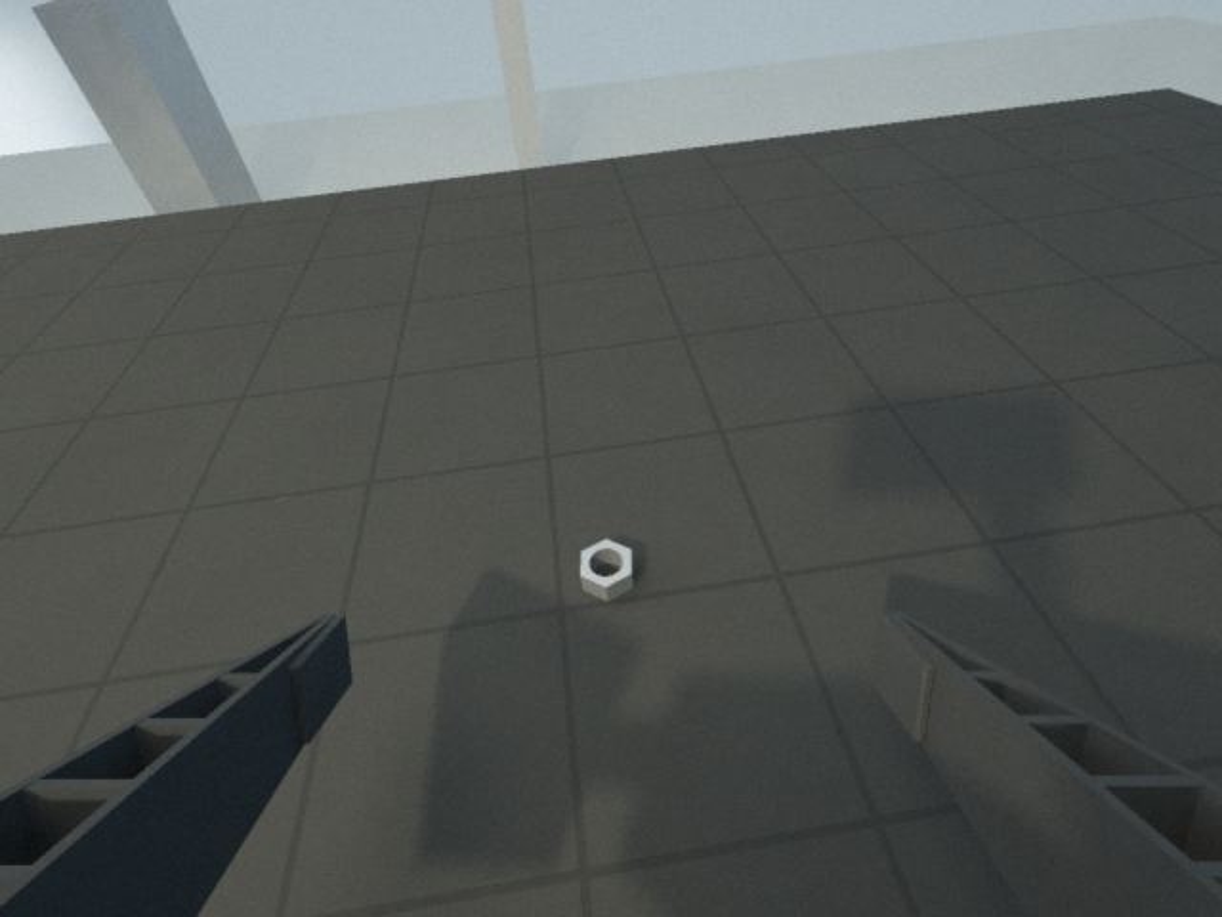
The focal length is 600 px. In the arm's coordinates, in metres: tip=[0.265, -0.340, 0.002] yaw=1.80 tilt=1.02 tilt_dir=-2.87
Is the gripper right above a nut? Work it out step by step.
Nut: pixel (600, 558)
Spot straight below the gripper: (619, 702)
Offset right in the image ≈ -0.005 m
Offset up in the image ≈ 0.037 m
Image right, in the arm's axes = (cos(yaw), sin(yaw)) = (cos(1.80), sin(1.80)) = (-0.227, 0.974)
Image up, in the arm's axes = (-sin(yaw), cos(yaw)) = (-0.974, -0.227)
Move = offset right × image right + offset up × image up = -0.005 × (-0.227, 0.974) + 0.037 × (-0.974, -0.227) = (-0.035, -0.013) m
Goal = tip + move = (0.265, -0.340) + (-0.035, -0.013) = (0.230, -0.353) m
Length of the move = √((-0.035)² + (-0.013)²) = 0.037 m
Lined up (within 0.02 m)? 0.037 ≥ 0.02, so no
